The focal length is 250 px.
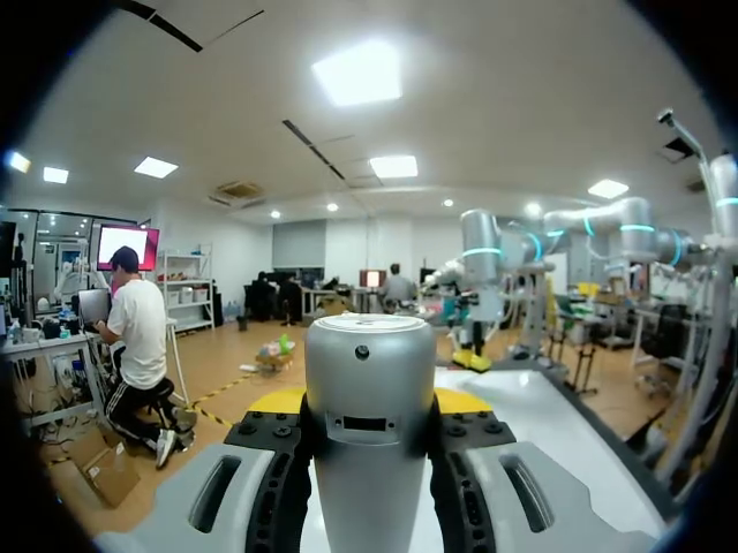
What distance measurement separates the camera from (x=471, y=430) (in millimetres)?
66

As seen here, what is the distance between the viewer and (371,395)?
72 millimetres

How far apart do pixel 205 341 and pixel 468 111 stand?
468.7cm

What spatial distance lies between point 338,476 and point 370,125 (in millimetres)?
2710

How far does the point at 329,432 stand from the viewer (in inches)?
2.89

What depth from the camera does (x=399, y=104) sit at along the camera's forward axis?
1787 mm

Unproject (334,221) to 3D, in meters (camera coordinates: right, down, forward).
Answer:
(-0.906, -1.439, 5.374)

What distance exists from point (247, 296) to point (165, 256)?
7.723ft

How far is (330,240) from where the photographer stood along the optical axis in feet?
17.722

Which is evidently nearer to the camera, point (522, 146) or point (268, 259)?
point (522, 146)

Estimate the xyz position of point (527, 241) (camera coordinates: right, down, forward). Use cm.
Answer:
(47.8, -13.7, 65.1)

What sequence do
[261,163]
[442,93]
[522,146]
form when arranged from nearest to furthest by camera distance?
[442,93] < [522,146] < [261,163]

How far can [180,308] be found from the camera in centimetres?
352.9

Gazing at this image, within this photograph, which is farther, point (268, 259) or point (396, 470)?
point (268, 259)

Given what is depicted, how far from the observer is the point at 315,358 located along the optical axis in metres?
0.080

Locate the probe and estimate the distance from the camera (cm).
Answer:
[369,462], 6.9 cm

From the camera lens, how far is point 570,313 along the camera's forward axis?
1852 millimetres

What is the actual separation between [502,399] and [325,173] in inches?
142.84
